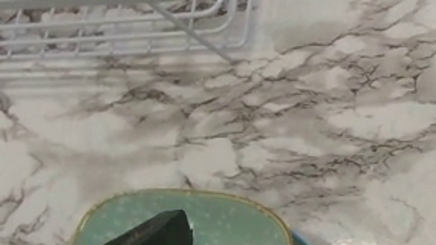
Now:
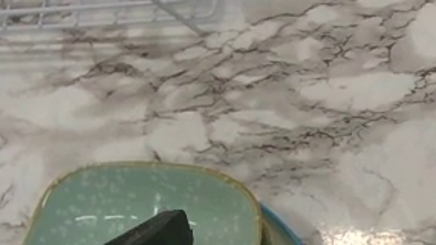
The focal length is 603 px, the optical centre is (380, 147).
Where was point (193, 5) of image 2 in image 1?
[225, 35]
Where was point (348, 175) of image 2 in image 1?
[374, 202]
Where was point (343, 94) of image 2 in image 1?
[370, 122]
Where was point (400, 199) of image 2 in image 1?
[425, 227]
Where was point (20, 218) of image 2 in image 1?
[55, 240]
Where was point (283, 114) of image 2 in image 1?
[311, 141]
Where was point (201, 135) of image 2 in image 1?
[231, 161]
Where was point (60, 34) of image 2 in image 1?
[95, 61]
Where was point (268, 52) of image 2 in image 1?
[296, 81]
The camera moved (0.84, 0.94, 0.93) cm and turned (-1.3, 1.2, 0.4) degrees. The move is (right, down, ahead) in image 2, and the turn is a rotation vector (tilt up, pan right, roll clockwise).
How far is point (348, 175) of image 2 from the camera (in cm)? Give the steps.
Same point in image 1: (374, 202)
Lens distortion: small
Corrected for the turn = (374, 202) rotated by (1.3, -1.2, -0.4) degrees = (362, 188)
Shift in x = 362 - 348 = 14 px
Pixels from centre = 362 - 380 = -18 px
Depth = (focal length × move right - pixels from centre × move ahead) / shift = (603 × 0.84 - (-18) × 0.93) / 14 = (506.52 - (-16.74)) / 14 = 523.26 / 14 = 37.4 cm
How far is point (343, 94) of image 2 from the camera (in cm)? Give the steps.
Same point in image 1: (370, 122)
Lens distortion: small
Corrected for the turn = (370, 122) rotated by (1.3, -1.2, -0.4) degrees = (357, 108)
Shift in x = 357 - 343 = 14 px
Pixels from centre = 357 - 380 = -23 px
Depth = (focal length × move right - pixels from centre × move ahead) / shift = (603 × 0.84 - (-23) × 0.93) / 14 = (506.52 - (-21.39)) / 14 = 527.91 / 14 = 37.7 cm
